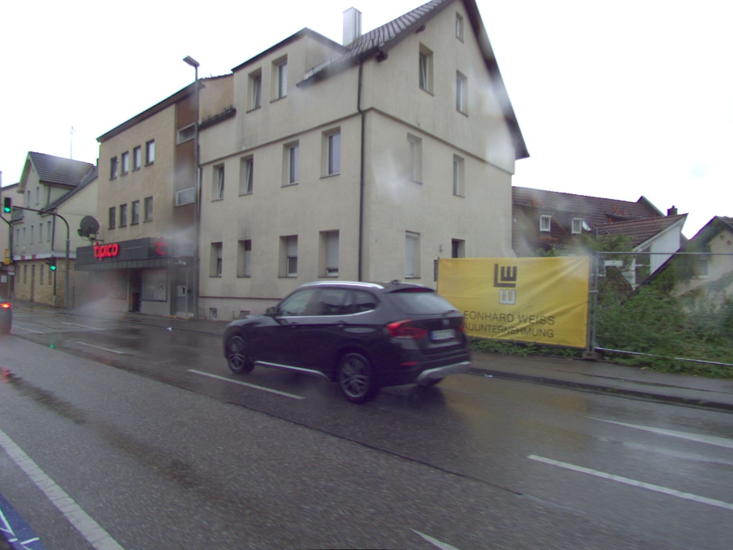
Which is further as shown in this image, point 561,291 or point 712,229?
point 712,229

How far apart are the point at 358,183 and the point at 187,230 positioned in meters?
10.1

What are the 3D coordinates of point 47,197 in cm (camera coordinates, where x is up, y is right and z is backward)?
(542, -2306, -3246)

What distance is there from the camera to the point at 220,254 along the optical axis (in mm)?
17781

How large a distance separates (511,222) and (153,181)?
1651 cm

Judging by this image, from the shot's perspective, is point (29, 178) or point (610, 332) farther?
point (29, 178)

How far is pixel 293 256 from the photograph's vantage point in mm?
14863

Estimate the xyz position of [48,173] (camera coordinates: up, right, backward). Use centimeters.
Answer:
(721, -2343, -3304)

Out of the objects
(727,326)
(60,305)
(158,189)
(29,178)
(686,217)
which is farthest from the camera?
(29,178)

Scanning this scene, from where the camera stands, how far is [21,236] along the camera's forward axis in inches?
1423

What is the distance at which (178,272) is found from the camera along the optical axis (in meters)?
19.8

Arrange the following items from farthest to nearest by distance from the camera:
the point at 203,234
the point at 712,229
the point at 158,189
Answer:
the point at 158,189 → the point at 203,234 → the point at 712,229

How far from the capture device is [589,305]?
8.96 meters

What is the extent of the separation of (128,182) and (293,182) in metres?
12.9

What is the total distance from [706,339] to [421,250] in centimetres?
738

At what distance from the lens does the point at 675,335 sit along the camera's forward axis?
29.6ft

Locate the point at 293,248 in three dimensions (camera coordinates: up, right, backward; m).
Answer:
(0.85, -2.39, -14.88)

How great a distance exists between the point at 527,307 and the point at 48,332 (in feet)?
47.5

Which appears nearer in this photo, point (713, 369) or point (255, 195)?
point (713, 369)

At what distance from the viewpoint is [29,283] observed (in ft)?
114

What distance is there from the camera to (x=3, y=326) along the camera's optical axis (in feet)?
44.5

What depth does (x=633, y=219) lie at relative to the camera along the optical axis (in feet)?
110

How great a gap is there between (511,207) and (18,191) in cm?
4562
